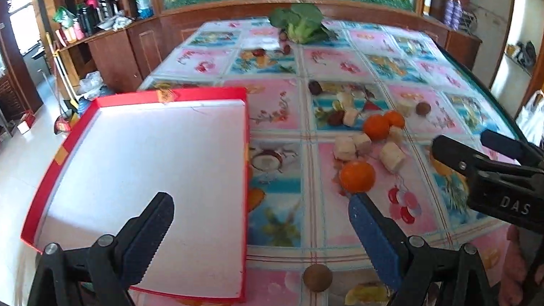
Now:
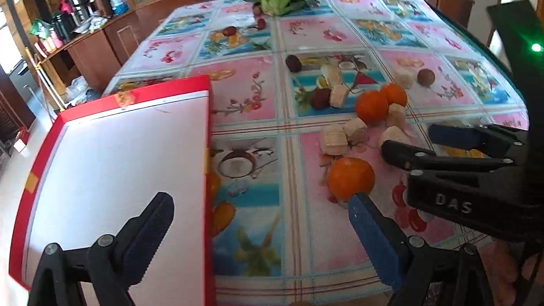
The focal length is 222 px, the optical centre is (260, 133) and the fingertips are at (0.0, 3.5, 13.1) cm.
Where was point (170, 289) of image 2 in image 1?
[206, 255]
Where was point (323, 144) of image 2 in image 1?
[336, 151]
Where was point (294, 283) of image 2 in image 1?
[310, 253]
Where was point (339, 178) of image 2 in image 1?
[349, 176]
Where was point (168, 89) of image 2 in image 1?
[207, 94]
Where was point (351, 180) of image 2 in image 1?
[358, 177]
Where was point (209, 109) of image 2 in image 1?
[247, 115]
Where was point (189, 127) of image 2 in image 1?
[228, 128]
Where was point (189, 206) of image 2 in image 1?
[227, 189]
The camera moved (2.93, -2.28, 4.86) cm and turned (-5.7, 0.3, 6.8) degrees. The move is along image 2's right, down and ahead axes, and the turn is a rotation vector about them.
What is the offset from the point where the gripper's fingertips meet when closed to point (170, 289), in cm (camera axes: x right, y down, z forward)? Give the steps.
Same point in image 1: (206, 255)
Lens distortion: too large to triangulate
Estimated depth ≈ 12.1 cm
Right of the camera ≈ -6.5 cm
Down from the camera ≈ 11.2 cm
From the fingertips = (right, down, depth) - fingertips = (-6.5, 11.2, 12.1) - (0.0, 3.5, 13.1) = (-6.5, 7.7, -1.0) cm
Between the fingers? no
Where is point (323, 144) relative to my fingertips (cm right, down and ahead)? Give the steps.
Same point in image 1: (336, 151)
Lens distortion: small
Without the rotation = (336, 151) rotated by (5.7, -0.3, -6.8) degrees = (335, 120)
Disparity in y = 120 - 144 = -24 px
Pixels from centre = 120 - 133 = -13 px
Depth = (focal length · move down - pixels from centre · move ahead) / disparity = (222 · (-2.28) - (-13) · 4.86) / (-24) = (-506.16 - (-63.18)) / (-24) = -442.98 / (-24) = 18.5 cm
Right of the camera ≈ 5.4 cm
Down from the camera ≈ 0.9 cm
From the fingertips = (right, down, depth) - fingertips = (5.4, 0.9, 18.5) - (0.0, 3.5, 13.1) = (5.4, -2.6, 5.4) cm
Between the fingers? no
